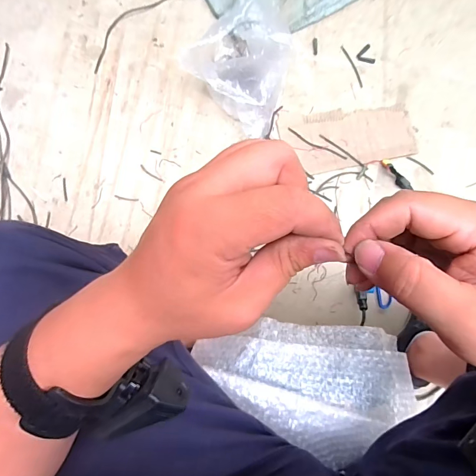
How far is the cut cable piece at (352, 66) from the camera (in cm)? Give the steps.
Opposite edges: (342, 45), (363, 87)
Actual span: about 10.8 cm
Span in the image = sqrt((363 - 342)^2 + (87 - 45)^2) = 47 px
Focal length: about 360 px
Distance = focal length * actual span / span in the image = 360 * 10.8 / 47 = 82.7 cm
